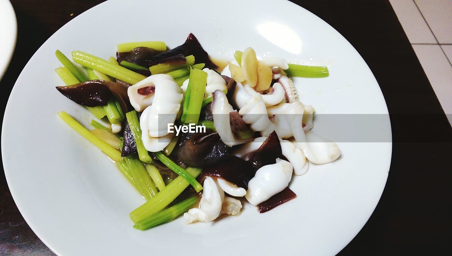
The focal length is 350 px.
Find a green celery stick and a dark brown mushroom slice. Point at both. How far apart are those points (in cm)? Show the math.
Green celery stick: pixel (163, 197), depth ≈ 21.3 cm
Dark brown mushroom slice: pixel (96, 93), depth ≈ 23.5 cm
Difference in the image plane ≈ 8.1 cm
Depth difference = 23.5 - 21.3 = 2.2 cm
Total distance = sqrt(difference in the image plane^2 + depth difference^2) = sqrt(8.1^2 + 2.2^2) = 8.4 cm
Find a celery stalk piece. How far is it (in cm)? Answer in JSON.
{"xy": [106, 68], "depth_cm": 24.6}
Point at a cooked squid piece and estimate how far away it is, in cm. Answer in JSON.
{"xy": [156, 109], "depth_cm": 20.7}
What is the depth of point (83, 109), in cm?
24.4
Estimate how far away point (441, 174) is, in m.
0.249
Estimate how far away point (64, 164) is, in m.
0.208
